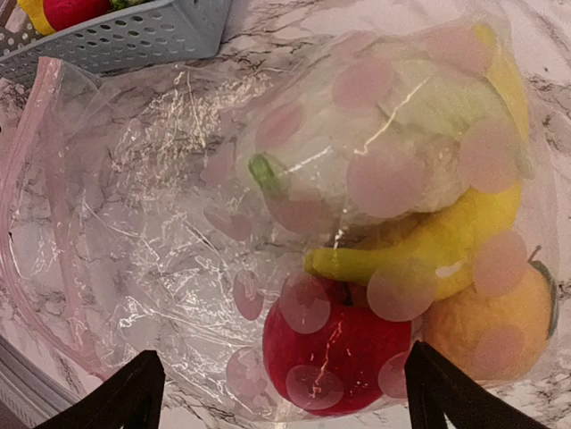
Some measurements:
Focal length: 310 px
Measure the spot at (290, 219) to the spot at (220, 133), straight line. I need it in millimeters. A rough figure will do. 118
Measure the spot at (457, 79) to the spot at (224, 46), straight line. I need it in millimeters. A rough figure will do. 189
Measure the spot at (52, 292) to the spot at (54, 393), straight line. I need it in millimeters. A rough figure will do. 124
Now determine: the spot at (290, 219) or the spot at (177, 97), which is farther from the camera? spot at (177, 97)
Between the spot at (54, 393) and the spot at (457, 79), which is further from where the shot was taken? spot at (54, 393)
Distance of the spot at (52, 292) from the lens? I need it in millimeters. A rough figure will do. 241
